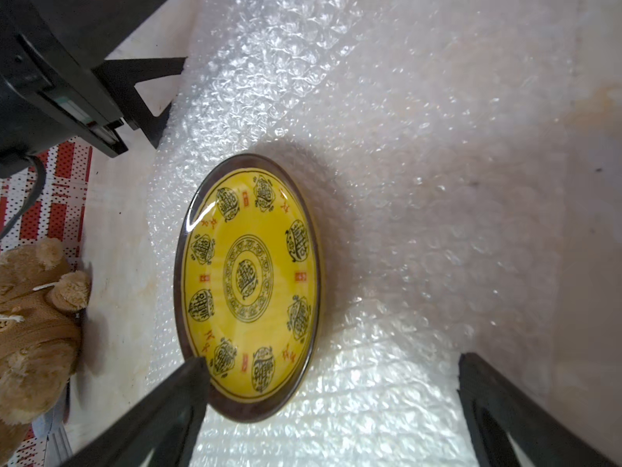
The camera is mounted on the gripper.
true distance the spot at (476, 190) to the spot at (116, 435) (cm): 13
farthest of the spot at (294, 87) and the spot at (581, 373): spot at (294, 87)
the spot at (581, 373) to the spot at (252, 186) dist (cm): 17
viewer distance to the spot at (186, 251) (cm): 22
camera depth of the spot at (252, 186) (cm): 17
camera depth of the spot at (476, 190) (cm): 10
